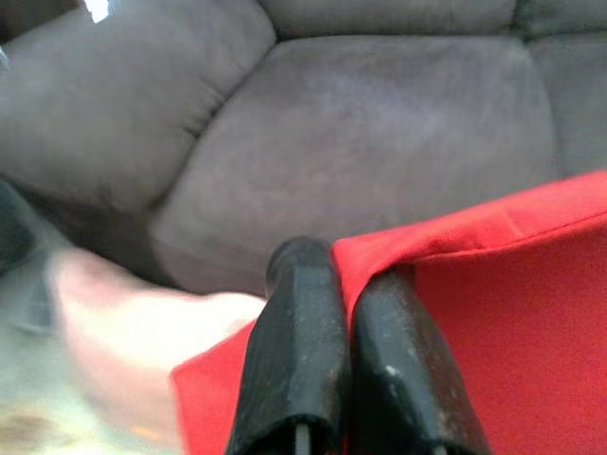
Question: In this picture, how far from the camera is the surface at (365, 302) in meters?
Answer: 0.063 m

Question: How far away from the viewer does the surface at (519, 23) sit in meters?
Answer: 0.687 m

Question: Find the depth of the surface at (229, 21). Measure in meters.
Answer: 0.668 m

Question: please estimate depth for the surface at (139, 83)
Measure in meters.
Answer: 0.493 m

